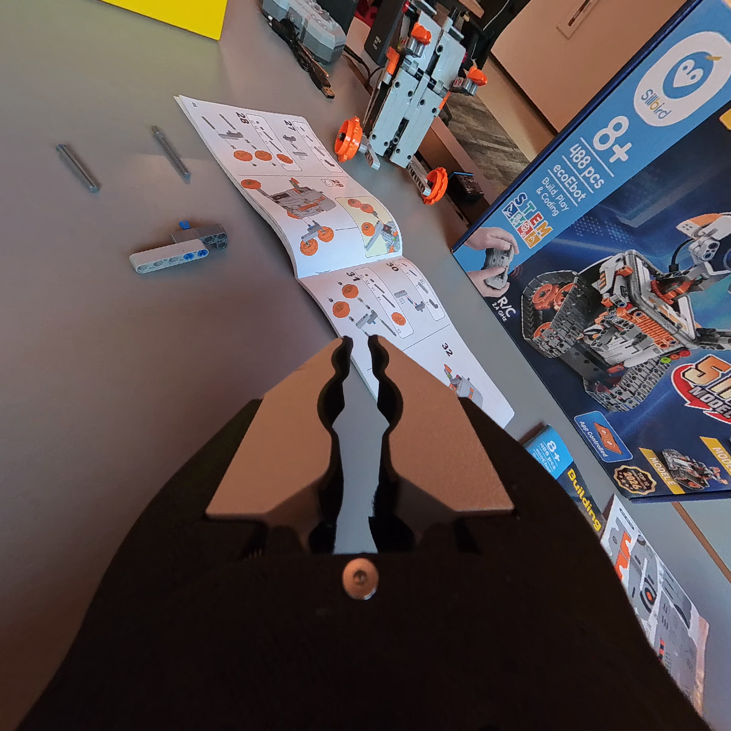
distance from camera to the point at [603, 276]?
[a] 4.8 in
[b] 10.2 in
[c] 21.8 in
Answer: [b]
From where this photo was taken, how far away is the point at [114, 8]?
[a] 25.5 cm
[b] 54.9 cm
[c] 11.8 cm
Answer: [a]
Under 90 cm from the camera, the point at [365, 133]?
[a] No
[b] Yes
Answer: [b]
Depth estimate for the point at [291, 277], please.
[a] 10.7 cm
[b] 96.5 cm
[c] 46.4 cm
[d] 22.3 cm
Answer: [d]
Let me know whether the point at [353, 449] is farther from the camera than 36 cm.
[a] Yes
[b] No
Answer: [b]
